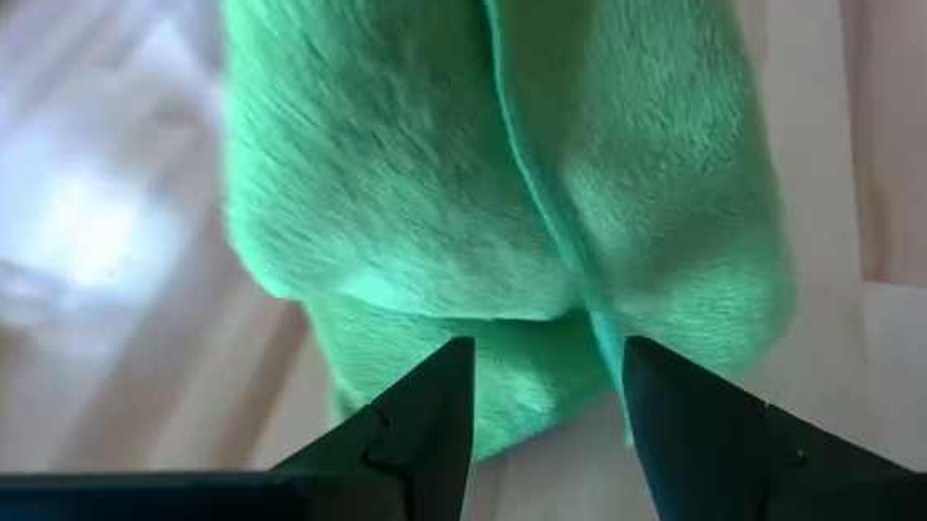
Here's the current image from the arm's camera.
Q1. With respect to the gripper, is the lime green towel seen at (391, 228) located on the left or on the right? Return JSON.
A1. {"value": "left"}

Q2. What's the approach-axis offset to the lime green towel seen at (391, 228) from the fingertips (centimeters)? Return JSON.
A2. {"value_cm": 1.9}

